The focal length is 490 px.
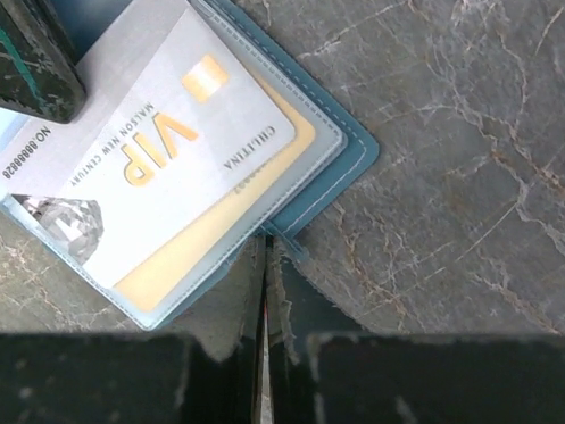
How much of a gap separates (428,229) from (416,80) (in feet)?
0.152

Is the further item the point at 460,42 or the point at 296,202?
the point at 296,202

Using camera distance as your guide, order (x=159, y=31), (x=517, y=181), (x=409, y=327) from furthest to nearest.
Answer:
1. (x=409, y=327)
2. (x=517, y=181)
3. (x=159, y=31)

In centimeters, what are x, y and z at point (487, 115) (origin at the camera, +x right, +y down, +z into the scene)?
(5.7, -2.7, 13.8)

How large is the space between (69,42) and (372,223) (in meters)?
0.103

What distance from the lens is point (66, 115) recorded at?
134mm

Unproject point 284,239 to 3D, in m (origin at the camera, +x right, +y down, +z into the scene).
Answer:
(0.001, 0.009, 0.160)

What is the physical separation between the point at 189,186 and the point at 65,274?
2.74 inches

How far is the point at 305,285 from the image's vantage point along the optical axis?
0.102 m

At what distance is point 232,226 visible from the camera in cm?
14.5

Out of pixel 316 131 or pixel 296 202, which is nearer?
pixel 316 131

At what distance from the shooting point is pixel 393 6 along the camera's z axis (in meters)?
0.128

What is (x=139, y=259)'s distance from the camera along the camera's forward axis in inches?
5.99

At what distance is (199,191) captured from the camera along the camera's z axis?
14.0 cm

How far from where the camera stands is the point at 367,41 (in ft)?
0.435

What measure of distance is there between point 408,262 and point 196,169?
74mm

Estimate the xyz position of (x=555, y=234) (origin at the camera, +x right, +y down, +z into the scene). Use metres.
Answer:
(0.083, 0.007, 0.151)

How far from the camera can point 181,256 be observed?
0.150m

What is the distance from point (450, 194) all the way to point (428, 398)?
0.126 m

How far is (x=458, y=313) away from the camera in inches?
6.52

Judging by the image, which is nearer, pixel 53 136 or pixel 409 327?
pixel 53 136

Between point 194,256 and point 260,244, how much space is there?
0.027 metres

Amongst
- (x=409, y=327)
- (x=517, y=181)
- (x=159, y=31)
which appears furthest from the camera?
(x=409, y=327)
